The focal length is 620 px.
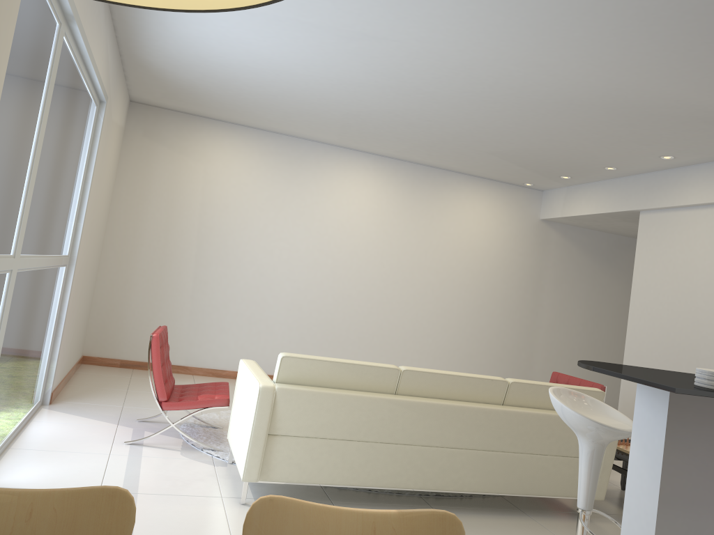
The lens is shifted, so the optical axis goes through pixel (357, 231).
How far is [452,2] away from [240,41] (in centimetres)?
194

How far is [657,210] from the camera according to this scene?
23.3ft

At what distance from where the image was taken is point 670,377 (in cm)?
253

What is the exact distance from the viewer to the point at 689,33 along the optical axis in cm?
373

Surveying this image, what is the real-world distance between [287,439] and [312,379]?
376 millimetres

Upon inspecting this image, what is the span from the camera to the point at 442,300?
8.64 metres

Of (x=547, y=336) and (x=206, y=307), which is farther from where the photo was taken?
(x=547, y=336)

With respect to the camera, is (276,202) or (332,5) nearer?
(332,5)

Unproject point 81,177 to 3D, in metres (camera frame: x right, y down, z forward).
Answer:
(-2.34, -0.46, 5.25)

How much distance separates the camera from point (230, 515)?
137 inches

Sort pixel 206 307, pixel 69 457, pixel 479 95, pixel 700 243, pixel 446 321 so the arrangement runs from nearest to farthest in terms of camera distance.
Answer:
pixel 69 457 → pixel 479 95 → pixel 700 243 → pixel 206 307 → pixel 446 321

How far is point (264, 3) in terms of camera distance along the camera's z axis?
2.37 ft

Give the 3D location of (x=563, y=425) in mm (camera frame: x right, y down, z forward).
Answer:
(1404, 1320, 4191)

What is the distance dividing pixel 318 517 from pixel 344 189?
6.95 metres

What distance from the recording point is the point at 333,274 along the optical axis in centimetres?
819

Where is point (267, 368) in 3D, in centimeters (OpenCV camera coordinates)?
(-114, 176, 787)

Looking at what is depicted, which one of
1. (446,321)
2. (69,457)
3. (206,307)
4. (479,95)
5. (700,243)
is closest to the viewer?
(69,457)

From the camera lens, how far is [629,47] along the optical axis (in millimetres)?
4045

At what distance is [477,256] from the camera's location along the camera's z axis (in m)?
8.83

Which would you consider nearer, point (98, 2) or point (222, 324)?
point (98, 2)

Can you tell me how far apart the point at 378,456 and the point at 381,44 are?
291 centimetres

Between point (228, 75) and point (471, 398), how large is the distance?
12.4 feet

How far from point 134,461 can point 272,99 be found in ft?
12.6
